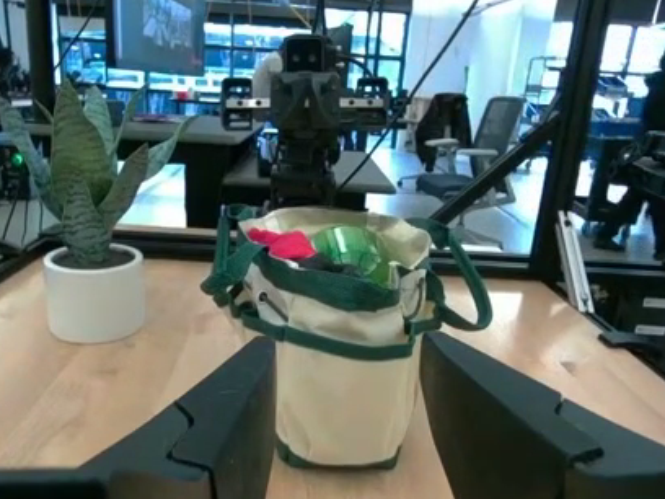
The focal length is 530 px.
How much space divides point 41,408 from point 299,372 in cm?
22.0

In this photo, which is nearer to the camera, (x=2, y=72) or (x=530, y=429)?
(x=530, y=429)

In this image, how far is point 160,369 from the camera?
1.514 ft

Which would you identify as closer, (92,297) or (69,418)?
(69,418)

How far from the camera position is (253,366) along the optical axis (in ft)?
0.287

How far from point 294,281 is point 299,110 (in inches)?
10.97

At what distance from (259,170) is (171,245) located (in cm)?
38.3

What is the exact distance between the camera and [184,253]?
751 millimetres

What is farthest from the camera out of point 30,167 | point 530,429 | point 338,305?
point 30,167

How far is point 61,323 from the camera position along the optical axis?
19.16 inches

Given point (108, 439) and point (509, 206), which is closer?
point (108, 439)

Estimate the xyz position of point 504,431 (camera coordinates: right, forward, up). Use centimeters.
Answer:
(2.3, 7.4, -2.5)

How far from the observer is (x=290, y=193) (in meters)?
0.741

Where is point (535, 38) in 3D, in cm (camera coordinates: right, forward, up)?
(168.5, 454.7, 176.2)

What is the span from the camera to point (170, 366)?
0.466m

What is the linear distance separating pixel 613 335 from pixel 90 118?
0.584m

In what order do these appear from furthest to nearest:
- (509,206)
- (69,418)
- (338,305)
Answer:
(509,206), (69,418), (338,305)

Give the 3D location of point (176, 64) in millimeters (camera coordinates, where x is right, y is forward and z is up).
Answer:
(-374, 1245, 442)

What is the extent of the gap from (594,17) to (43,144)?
0.989 metres

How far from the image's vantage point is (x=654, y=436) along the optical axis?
0.433 metres

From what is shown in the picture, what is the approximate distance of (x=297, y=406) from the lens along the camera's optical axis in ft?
1.088

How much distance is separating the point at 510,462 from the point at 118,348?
48.1 centimetres

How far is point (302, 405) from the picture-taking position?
32.9cm
